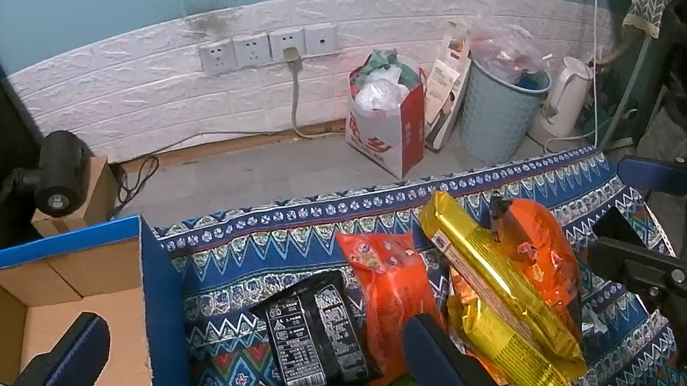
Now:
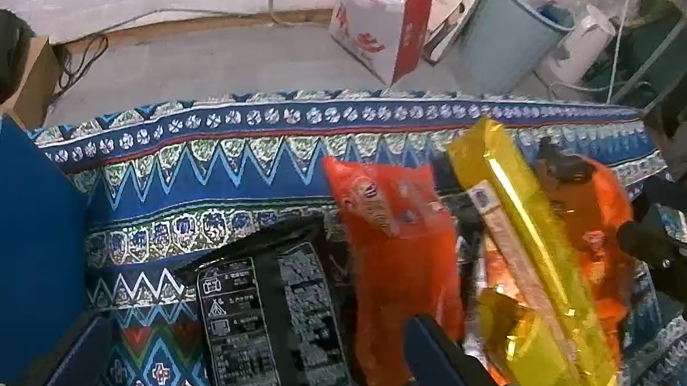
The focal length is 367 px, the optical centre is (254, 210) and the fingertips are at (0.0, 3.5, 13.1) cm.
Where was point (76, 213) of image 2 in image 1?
[177, 285]
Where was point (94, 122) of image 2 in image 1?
[182, 224]
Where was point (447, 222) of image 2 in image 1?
[419, 261]
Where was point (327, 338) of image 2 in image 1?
[347, 337]
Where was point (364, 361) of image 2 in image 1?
[375, 354]
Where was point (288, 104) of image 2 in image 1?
[313, 204]
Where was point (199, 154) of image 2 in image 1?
[259, 241]
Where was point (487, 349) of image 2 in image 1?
[459, 336]
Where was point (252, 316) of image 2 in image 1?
[301, 328]
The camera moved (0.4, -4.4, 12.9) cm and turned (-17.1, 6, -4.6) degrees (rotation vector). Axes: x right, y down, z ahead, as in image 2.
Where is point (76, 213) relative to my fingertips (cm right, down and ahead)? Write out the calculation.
In image 1: (177, 285)
Lens distortion: too large to triangulate
Depth ≈ 23.4 cm
Right of the camera ≈ -12.3 cm
Down from the camera ≈ 0.2 cm
From the fingertips = (right, down, depth) - fingertips = (-12.3, 0.2, 23.4) - (0.0, 3.5, 13.1) = (-12.3, -3.3, 10.3) cm
Between the fingers? no
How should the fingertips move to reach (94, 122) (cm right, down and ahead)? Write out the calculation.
In image 1: (182, 224)
Lens distortion: too large to triangulate
Depth ≈ 26.3 cm
Right of the camera ≈ -12.5 cm
Down from the camera ≈ -6.9 cm
From the fingertips = (right, down, depth) - fingertips = (-12.5, -6.9, 26.3) - (0.0, 3.5, 13.1) = (-12.5, -10.4, 13.2) cm
Between the fingers? no
